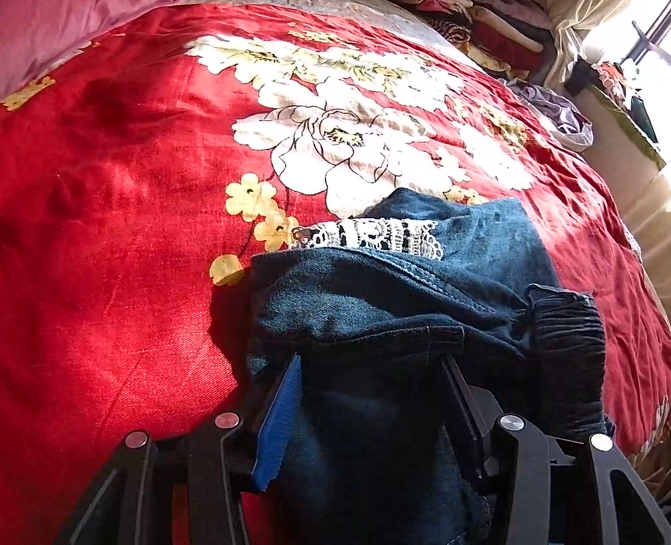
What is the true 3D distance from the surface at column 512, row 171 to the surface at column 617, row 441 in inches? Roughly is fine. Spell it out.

twelve inches

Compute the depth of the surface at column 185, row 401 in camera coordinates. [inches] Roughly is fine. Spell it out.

four inches

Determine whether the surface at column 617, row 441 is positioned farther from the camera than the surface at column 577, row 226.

nope

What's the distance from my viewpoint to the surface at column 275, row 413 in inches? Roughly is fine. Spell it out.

three inches

